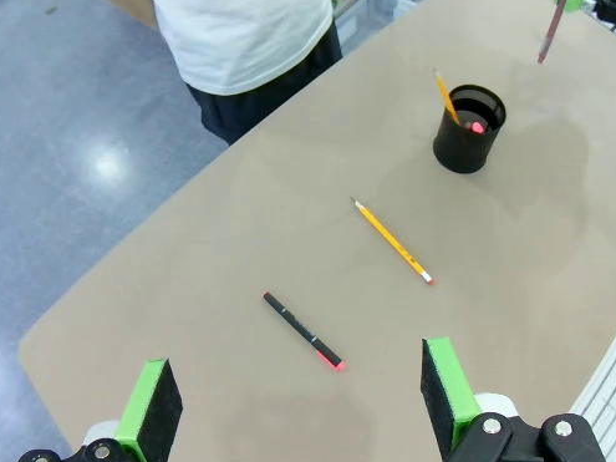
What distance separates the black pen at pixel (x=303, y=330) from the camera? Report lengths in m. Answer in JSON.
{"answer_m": 0.542}
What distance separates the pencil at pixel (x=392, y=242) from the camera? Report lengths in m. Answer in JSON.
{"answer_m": 0.586}
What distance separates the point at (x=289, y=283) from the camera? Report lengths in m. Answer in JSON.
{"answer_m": 0.577}
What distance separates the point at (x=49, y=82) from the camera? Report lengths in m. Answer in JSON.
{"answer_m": 2.045}
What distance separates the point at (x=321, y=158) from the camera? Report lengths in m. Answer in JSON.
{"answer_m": 0.648}
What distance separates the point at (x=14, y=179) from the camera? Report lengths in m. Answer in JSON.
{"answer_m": 1.818}
